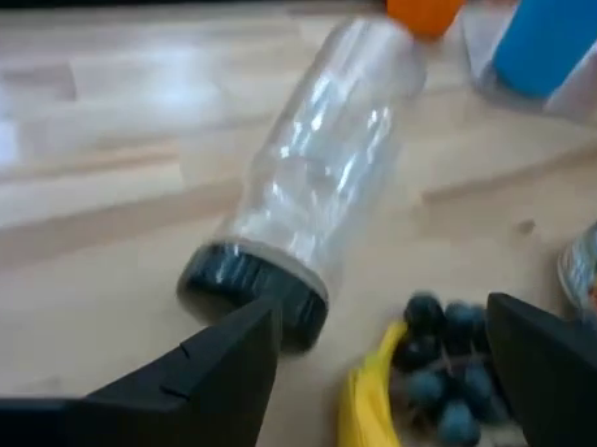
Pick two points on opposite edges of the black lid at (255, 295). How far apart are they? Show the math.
Physical size ≈ 6.3 cm
Edges: (188, 261), (321, 328)
Size in pixels = √((321 - 188)² + (328 - 261)²) = 149 px
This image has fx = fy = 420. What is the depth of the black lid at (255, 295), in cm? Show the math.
Depth = focal length × physical size / size in pixels = 420 × 6.3 / 149 = 17.8 cm
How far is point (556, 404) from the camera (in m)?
0.08
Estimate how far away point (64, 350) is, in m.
0.20
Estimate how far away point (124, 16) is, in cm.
32.2
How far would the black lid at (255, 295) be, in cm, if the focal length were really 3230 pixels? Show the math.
Depth = focal length × physical size / size in pixels = 3230 × 6.3 / 149 = 136.6 cm
